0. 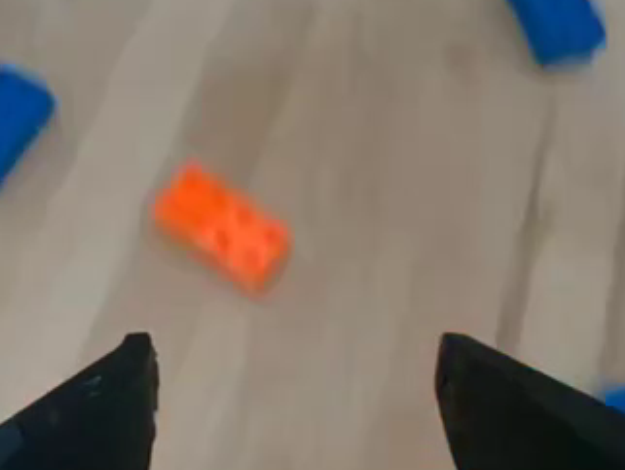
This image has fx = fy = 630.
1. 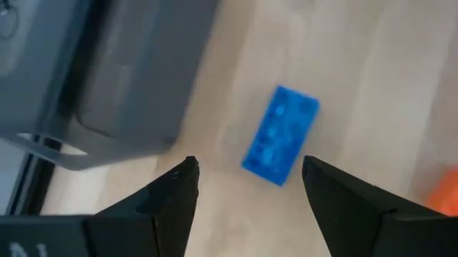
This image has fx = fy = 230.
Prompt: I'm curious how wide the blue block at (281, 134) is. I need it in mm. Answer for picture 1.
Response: 31

